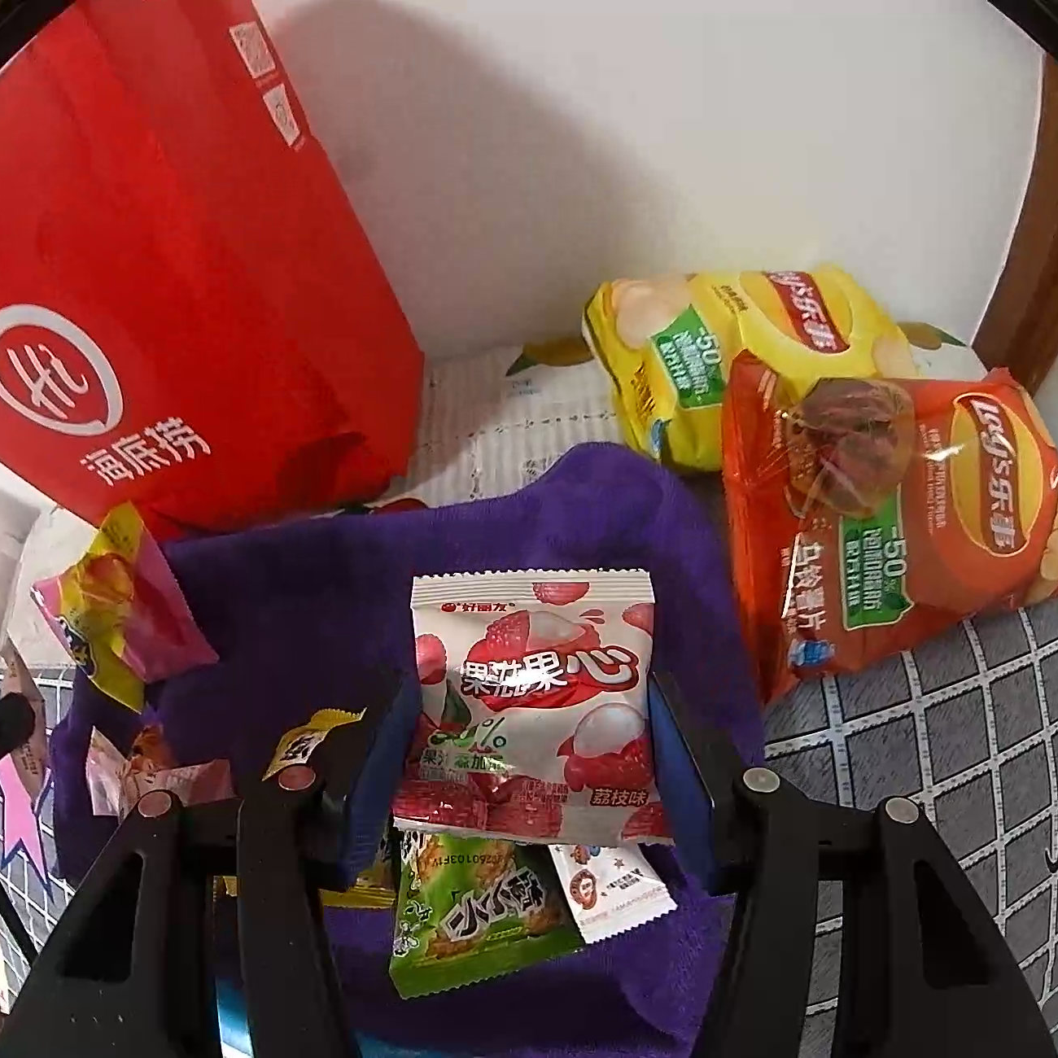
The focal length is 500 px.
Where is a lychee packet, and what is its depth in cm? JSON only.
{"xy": [530, 744], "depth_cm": 10.6}
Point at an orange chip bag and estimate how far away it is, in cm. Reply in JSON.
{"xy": [892, 509], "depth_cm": 13.8}
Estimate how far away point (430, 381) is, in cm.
28.6
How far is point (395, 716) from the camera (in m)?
0.098
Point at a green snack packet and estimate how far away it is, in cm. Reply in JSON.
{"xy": [480, 905], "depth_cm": 12.2}
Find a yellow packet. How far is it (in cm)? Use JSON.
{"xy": [671, 336], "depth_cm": 19.0}
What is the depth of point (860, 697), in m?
0.161
